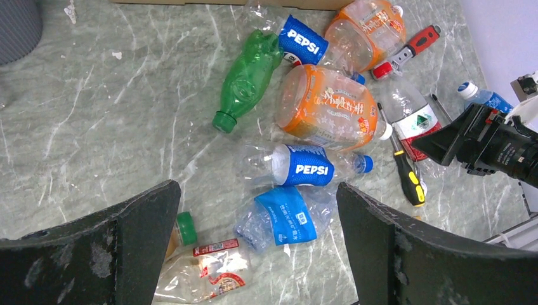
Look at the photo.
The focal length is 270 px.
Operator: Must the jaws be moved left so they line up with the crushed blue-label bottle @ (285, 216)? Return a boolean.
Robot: false
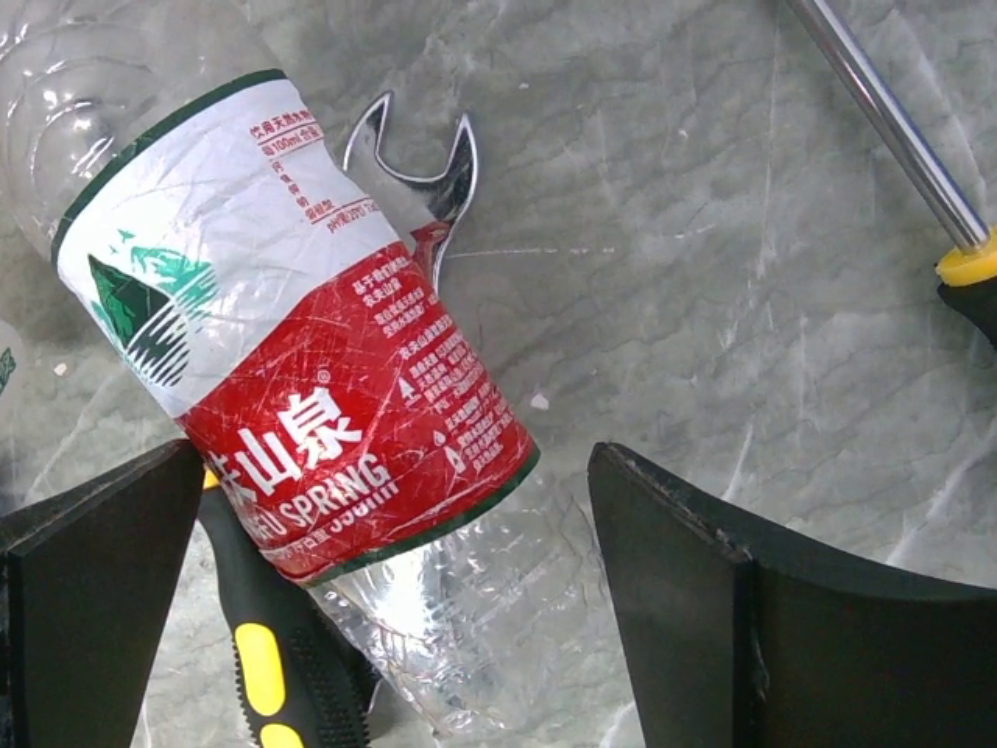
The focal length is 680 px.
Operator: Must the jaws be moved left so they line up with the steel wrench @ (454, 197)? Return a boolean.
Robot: false
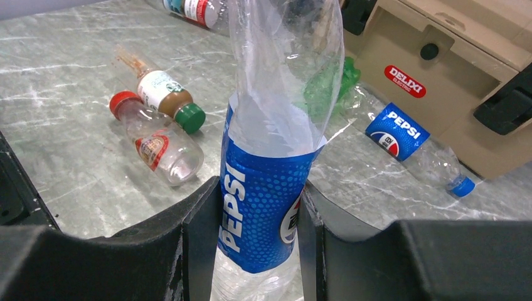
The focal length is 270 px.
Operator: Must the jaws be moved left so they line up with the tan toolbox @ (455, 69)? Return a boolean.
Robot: false
